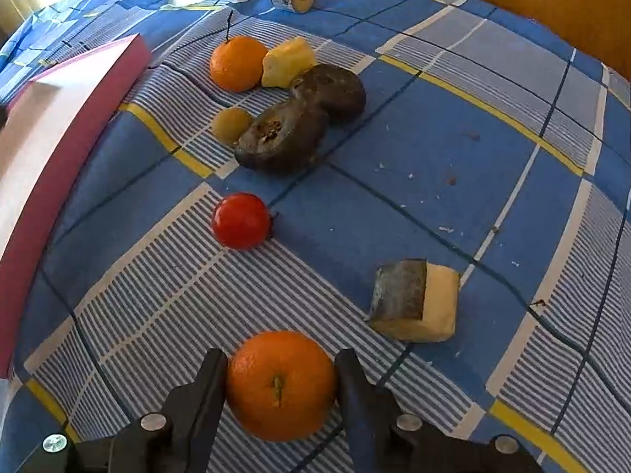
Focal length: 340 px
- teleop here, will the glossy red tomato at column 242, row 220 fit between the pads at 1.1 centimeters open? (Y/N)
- N
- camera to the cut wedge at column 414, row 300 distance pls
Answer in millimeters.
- That's 106 millimeters.
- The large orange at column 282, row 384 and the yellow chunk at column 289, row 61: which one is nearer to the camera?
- The large orange is the nearer one.
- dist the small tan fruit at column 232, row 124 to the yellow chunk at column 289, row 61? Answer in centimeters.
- Looks like 6.0 centimeters.
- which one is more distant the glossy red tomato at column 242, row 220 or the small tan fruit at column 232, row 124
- The small tan fruit is the farther one.
